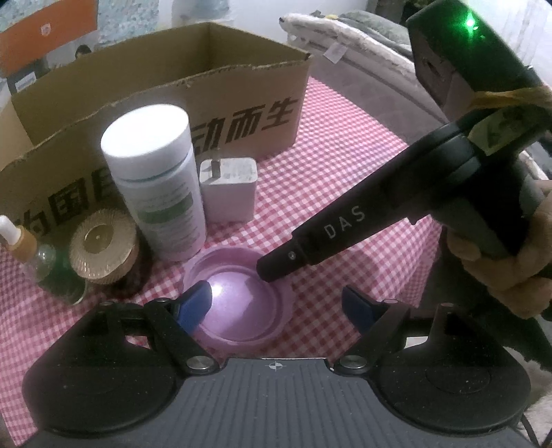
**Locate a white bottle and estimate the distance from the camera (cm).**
column 155, row 183, 12.4cm

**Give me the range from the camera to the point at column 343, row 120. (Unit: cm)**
33.6

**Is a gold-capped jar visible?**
yes

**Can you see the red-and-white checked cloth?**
yes

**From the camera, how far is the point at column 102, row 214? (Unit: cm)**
15.7

